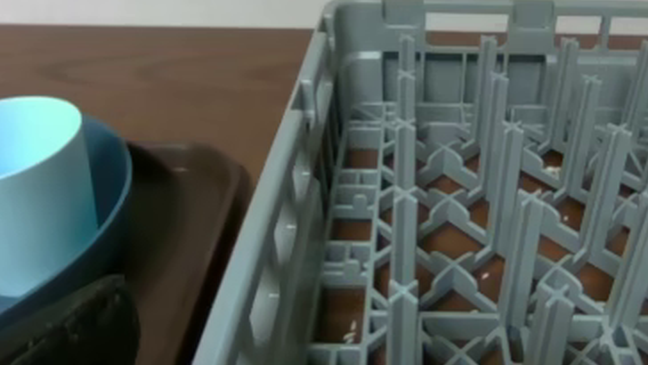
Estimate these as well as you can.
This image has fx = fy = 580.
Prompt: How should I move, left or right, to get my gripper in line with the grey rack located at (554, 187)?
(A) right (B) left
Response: A

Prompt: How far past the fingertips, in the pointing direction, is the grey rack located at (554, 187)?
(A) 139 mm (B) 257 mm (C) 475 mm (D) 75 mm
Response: B

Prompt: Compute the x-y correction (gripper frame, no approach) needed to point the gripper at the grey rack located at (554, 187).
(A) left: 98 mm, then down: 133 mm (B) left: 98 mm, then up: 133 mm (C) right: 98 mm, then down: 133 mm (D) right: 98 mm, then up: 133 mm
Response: C

